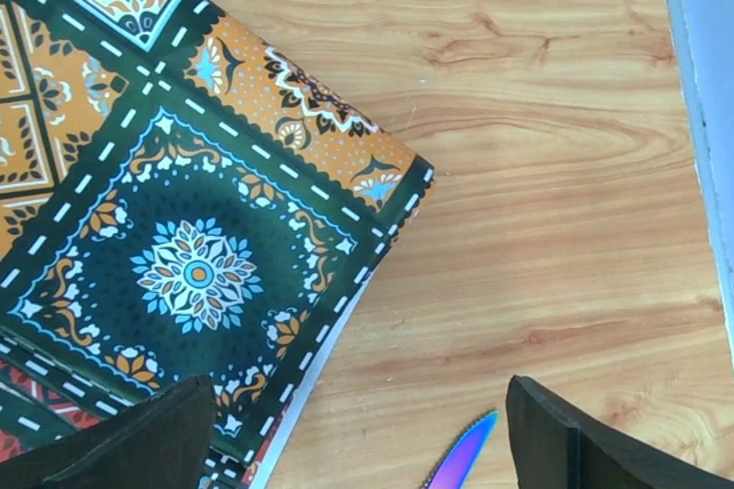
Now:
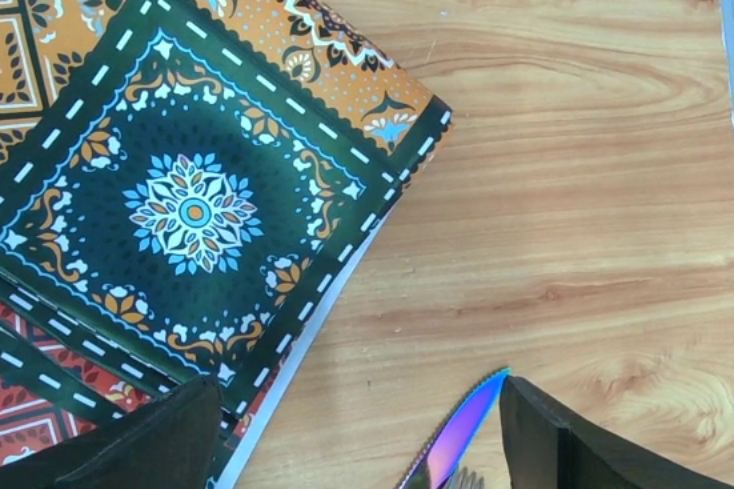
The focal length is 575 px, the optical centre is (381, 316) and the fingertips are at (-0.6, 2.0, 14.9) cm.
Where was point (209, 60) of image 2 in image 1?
[207, 133]
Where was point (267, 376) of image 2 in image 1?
[271, 424]
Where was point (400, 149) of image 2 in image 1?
[388, 207]
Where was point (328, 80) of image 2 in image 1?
[318, 146]
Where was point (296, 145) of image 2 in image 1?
[291, 207]
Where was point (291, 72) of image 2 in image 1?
[283, 141]
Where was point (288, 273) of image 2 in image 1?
[288, 326]
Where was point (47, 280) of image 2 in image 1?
[62, 345]
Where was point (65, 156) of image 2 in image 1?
[76, 228]
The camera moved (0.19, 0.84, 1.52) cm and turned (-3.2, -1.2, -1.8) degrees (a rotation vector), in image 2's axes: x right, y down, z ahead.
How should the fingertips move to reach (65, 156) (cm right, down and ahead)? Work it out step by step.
In image 1: (76, 228)
Lens distortion: small
Without the rotation = (76, 228) rotated by (3.2, 1.2, 1.8) degrees = (92, 187)
Disparity in y = 187 - 156 = 31 px
Pixels from centre = 187 - 316 = -129 px
Depth = (focal length * move down - pixels from centre * move ahead) / disparity = (575 * 0.84 - (-129) * 1.52) / 31 = (483 - (-196.08)) / 31 = 679.08 / 31 = 21.9 cm
Right of the camera = (x - centre x) * depth / focal length = (65 - 381) * 21.9 / 575 = -12.0 cm
Down from the camera = (y - centre y) * depth / focal length = (156 - 316) * 21.9 / 575 = -6.1 cm
From the fingertips = (right, down, depth) - fingertips = (-12.0, -6.1, 21.9) - (-0.6, 2.0, 14.9) = (-11.4, -8.1, 7.0) cm
Between the fingers? no
